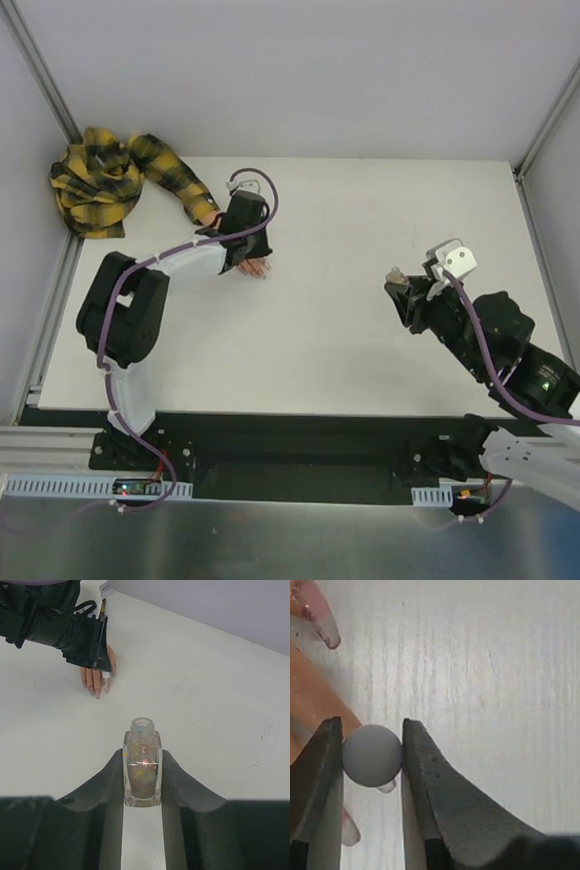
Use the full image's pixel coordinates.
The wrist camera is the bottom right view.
what is distance of the surface at column 521, row 705 to the camera
21.9cm.

how far away is the nails at pixel column 316, row 614 from the small grey knob at pixel column 373, row 753
6.3cm.

how much farther is the small grey knob at pixel column 373, row 753 compared to the surface at column 299, row 836
5.6cm.

